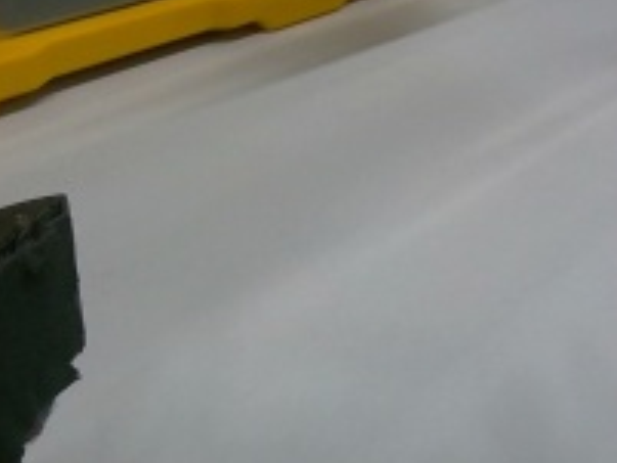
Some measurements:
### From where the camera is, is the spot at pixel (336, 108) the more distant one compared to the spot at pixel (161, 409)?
yes

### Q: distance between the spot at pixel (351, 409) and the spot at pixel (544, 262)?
The distance is about 9 cm.

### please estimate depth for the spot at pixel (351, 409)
The depth is 18 cm.

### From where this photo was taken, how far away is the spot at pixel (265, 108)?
I'd estimate 28 cm.

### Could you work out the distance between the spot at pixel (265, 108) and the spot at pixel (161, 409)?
Straight line: 14 cm.

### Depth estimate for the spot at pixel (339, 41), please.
About 32 cm.

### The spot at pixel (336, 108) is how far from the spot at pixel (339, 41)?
Best guess: 6 cm.

